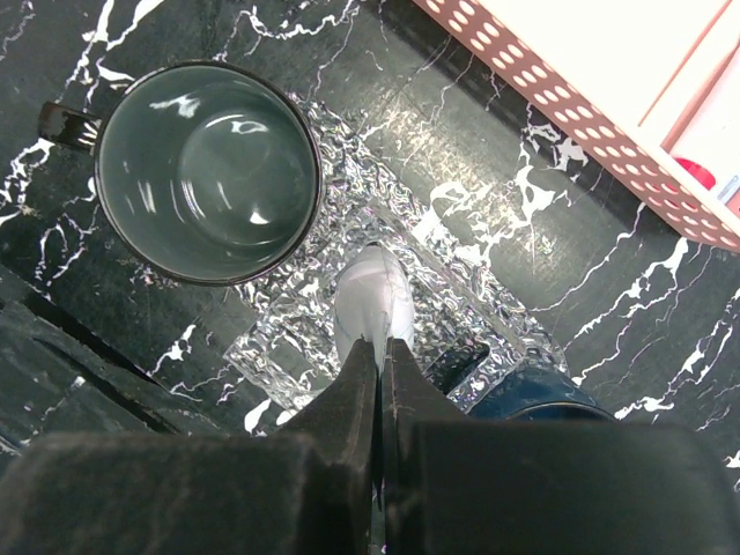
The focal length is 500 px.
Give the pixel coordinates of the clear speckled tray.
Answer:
(450, 313)

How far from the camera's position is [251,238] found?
28.5 centimetres

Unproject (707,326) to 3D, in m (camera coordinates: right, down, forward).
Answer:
(0.220, 0.032, 0.317)

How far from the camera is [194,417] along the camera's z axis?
12.63 inches

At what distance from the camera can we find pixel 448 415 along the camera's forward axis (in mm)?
85

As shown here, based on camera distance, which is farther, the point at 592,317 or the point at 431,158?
the point at 592,317

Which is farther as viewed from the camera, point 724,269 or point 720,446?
point 720,446

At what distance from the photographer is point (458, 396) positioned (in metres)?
0.232

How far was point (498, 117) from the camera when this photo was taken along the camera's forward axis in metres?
0.289

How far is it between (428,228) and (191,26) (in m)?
0.172

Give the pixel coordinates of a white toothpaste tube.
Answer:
(371, 303)

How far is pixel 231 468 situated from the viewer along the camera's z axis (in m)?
0.033

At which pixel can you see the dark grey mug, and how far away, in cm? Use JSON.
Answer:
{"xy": [204, 174], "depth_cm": 28.5}

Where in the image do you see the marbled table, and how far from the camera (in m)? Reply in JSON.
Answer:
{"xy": [614, 266], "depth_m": 0.308}

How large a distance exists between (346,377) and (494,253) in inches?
8.48

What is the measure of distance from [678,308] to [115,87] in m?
0.364

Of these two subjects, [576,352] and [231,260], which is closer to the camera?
[231,260]

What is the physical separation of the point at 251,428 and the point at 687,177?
0.279 metres

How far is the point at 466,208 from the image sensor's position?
0.299m

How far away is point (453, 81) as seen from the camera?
285mm

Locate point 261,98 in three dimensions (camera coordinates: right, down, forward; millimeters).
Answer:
(-48, -79, 225)

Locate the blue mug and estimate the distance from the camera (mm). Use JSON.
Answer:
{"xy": [532, 393], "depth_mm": 239}
